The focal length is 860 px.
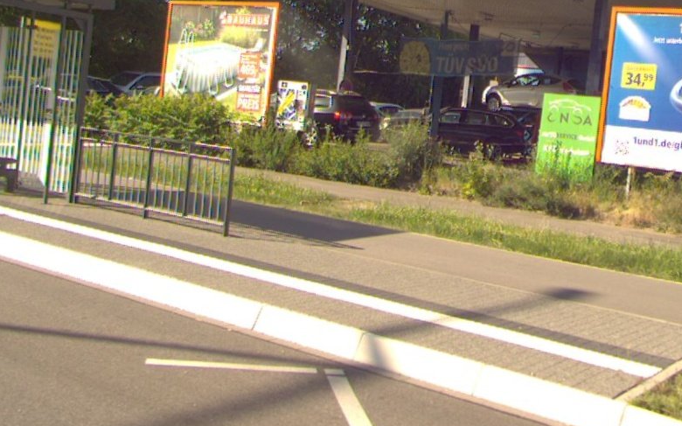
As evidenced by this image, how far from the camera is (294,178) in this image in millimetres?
18341

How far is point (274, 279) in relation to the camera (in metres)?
8.03

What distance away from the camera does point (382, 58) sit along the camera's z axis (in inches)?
2079

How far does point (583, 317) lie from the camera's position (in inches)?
283

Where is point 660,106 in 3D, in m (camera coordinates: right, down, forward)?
(5.50, -1.76, 14.15)

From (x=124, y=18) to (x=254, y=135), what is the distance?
23.3 meters

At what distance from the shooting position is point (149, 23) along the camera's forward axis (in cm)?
4218

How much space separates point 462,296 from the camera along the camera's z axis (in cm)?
783

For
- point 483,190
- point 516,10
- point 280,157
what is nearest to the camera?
point 483,190

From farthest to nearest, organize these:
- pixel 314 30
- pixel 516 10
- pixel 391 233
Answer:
pixel 314 30
pixel 516 10
pixel 391 233

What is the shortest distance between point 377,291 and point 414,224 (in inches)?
181

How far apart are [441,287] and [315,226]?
3.67 metres

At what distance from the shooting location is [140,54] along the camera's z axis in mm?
44742

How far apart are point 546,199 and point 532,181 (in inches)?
17.7

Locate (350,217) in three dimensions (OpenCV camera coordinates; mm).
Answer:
(168, 62, 12947)

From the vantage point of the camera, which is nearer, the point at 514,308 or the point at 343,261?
the point at 514,308

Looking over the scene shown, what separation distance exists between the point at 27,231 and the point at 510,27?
22.2m

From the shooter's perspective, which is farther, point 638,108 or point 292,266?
point 638,108

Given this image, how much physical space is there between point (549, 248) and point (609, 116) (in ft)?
16.5

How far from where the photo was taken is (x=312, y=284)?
786 centimetres

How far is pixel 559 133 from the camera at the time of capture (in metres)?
15.5

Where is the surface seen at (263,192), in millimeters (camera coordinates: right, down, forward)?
(-1233, -335, 14883)

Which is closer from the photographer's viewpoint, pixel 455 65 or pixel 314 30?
pixel 455 65
